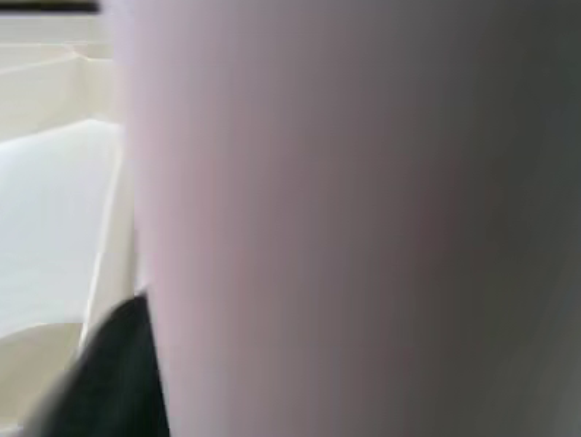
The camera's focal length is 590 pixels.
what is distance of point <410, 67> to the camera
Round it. 0.04 m
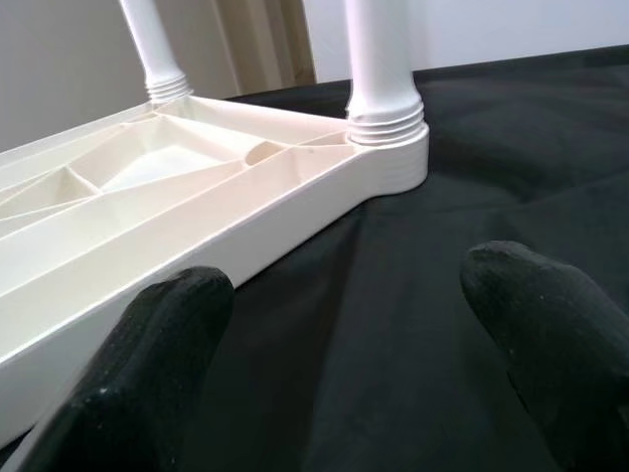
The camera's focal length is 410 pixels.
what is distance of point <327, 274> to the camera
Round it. 0.19 m
